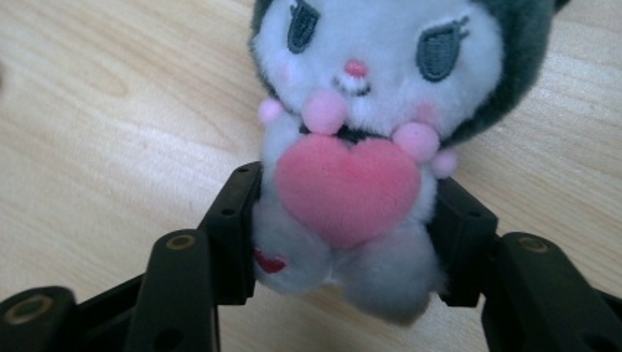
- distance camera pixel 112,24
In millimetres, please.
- Approximately 122 mm
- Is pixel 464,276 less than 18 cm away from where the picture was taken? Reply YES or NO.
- YES
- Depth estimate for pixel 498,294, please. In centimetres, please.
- Approximately 6.5 cm
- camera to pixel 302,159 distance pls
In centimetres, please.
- Approximately 6.6 cm
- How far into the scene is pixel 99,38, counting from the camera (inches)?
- Approximately 4.9 in
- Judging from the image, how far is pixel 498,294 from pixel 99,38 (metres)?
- Approximately 0.156 m
